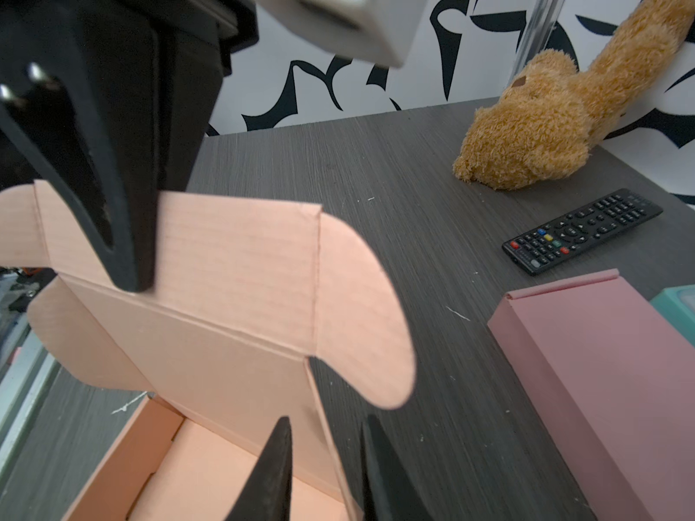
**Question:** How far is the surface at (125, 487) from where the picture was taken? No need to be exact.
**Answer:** 171 millimeters

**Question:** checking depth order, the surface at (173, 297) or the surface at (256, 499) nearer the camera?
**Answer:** the surface at (256, 499)

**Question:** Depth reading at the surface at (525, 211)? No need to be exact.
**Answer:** 382 millimeters

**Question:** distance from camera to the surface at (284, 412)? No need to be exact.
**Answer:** 110 millimeters

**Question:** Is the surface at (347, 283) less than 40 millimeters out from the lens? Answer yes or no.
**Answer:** no

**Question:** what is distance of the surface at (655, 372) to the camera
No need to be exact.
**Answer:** 209 millimeters

